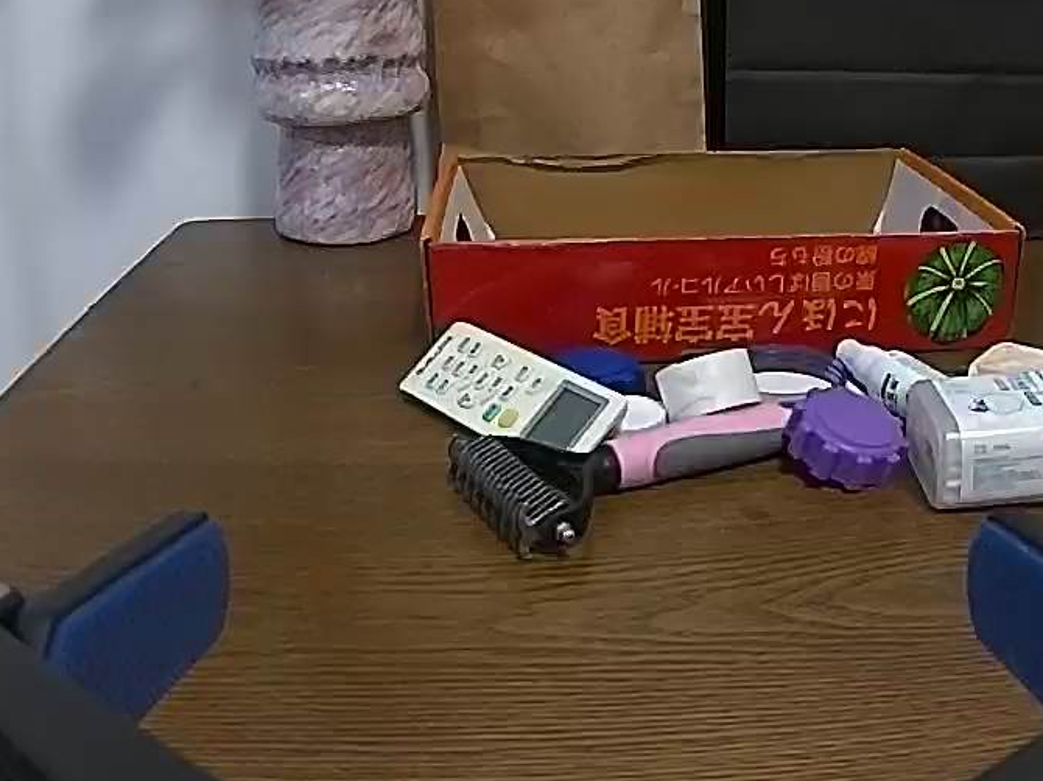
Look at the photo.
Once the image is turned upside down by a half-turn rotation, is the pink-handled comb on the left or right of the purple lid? Right
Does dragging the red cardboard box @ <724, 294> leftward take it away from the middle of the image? No
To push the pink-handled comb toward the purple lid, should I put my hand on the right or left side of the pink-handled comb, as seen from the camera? Left
